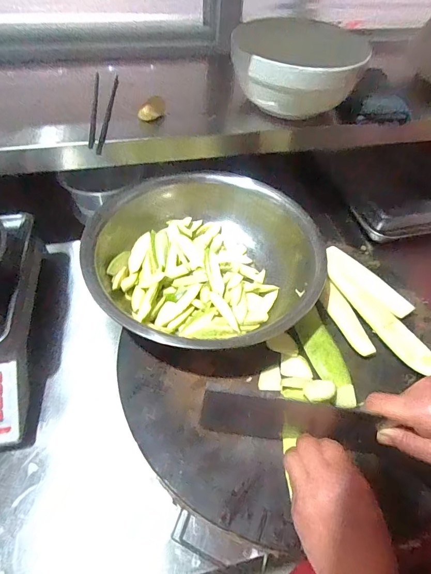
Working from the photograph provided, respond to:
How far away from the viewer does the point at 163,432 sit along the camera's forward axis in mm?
408

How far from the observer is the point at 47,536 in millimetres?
396

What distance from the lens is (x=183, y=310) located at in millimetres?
483

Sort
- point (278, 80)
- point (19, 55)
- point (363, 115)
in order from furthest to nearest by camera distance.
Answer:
point (19, 55)
point (363, 115)
point (278, 80)

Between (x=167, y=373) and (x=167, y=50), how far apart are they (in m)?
0.67

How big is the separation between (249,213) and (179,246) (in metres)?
0.14

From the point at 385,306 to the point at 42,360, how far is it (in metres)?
0.52

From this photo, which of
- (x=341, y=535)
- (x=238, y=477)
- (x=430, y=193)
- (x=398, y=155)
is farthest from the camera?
(x=430, y=193)

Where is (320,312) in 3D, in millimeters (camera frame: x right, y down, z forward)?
(156, 37, 515)

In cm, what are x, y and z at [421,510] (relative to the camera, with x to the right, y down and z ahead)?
(22.1, 24.0, 37.0)

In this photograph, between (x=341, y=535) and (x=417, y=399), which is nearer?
(x=341, y=535)

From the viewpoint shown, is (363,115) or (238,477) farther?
(363,115)

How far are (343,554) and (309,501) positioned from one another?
42 millimetres

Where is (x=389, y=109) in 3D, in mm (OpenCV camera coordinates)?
(280, -286, 558)

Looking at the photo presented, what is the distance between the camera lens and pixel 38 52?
2.134 ft

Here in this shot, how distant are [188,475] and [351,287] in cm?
35.8

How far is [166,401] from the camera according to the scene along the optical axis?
42.9 cm

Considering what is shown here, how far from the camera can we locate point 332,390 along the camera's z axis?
0.42 metres

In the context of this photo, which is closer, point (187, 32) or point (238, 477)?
point (238, 477)

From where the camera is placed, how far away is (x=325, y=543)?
0.28m

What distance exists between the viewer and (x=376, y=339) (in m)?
0.49

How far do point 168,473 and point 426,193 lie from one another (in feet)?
2.78

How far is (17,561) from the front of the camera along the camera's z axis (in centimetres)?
37.8
